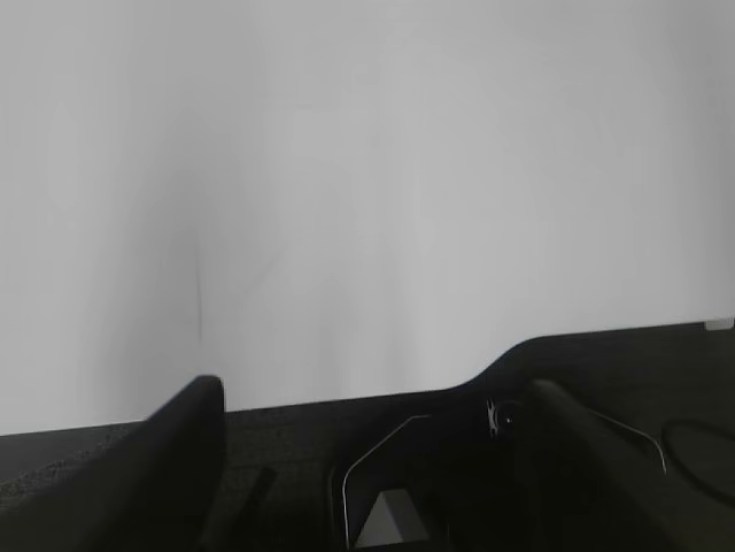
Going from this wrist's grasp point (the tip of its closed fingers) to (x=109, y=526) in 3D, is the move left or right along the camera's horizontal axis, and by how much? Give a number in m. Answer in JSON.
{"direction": "left", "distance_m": 0.034}

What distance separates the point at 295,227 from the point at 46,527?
261 millimetres

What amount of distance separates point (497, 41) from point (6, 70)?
0.961 feet

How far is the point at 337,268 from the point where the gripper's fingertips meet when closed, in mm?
204

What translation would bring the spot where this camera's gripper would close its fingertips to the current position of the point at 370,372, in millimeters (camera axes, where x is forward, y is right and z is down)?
(190, -1, 28)

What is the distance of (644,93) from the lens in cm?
35.9

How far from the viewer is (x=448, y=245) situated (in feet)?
1.078

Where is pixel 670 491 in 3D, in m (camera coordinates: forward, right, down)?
(0.081, 0.043, 0.033)

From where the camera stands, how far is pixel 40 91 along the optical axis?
327mm

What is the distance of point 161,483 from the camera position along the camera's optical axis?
0.283 feet

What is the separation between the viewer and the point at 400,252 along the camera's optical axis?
32.5 centimetres

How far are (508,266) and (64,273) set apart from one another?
24.6 centimetres

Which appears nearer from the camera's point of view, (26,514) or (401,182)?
(26,514)

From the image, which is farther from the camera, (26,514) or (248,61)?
(248,61)

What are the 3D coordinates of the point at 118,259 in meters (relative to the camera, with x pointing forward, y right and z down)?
(0.312, -0.136, 0.001)

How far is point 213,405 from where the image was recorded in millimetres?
108

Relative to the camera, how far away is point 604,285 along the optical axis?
331mm

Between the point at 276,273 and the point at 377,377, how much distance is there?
81 mm

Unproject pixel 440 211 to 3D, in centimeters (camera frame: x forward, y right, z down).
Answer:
(33.2, 4.3, -2.7)

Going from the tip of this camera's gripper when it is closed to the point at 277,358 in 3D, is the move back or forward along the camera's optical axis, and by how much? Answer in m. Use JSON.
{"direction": "forward", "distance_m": 0.188}

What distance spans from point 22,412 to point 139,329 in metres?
0.069

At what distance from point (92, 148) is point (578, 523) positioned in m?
0.316

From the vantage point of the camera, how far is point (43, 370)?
29.7 cm

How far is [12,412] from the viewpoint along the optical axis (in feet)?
0.957
